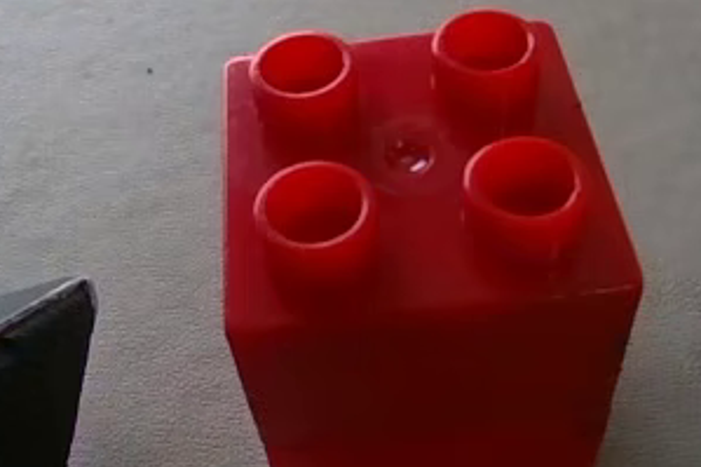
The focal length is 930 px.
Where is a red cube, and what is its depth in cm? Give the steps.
Pixel: (432, 282)
Opposite edges: (226, 286), (629, 240)
Apparent size = sqrt((629 - 226)^2 + (286 - 240)^2) = 406 px
Physical size ≈ 3.3 cm
Depth = focal length * physical size / apparent size = 930 * 3.3 / 406 = 7.6 cm
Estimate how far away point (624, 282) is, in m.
0.074
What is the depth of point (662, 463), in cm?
9.9
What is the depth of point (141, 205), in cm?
12.7
